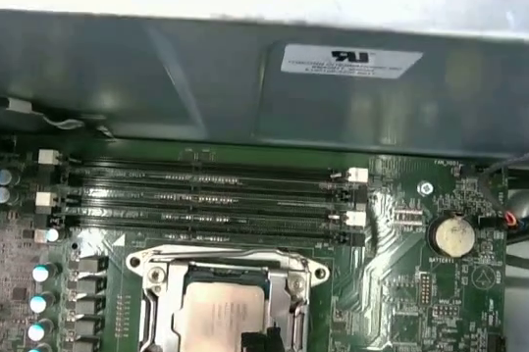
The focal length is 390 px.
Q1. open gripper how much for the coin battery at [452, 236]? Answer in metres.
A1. 0.023 m

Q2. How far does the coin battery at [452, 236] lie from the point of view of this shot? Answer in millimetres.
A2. 193 mm

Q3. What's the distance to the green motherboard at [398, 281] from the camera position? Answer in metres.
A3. 0.198 m

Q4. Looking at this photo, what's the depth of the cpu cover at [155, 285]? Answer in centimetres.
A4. 19.3 cm

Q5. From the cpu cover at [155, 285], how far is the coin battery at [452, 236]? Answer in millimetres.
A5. 150 mm

